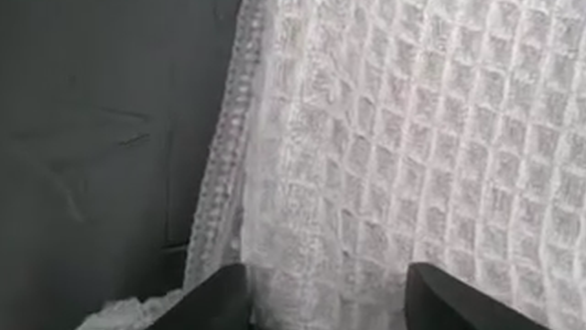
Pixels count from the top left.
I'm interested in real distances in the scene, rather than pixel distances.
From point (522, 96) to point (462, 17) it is 2.1 centimetres.
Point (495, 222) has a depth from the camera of 12.0 centimetres.
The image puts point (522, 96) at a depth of 12.5 centimetres.
